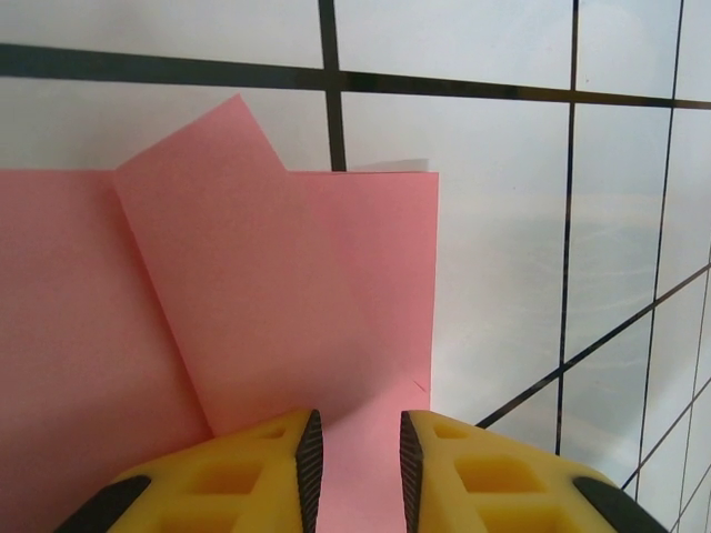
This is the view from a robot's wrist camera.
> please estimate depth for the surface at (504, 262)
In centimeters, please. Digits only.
13.4
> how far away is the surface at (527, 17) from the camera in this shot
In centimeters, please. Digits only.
12.4
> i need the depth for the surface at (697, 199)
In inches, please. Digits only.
9.9
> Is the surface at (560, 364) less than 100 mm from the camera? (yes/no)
no
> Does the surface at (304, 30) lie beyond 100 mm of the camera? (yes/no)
no
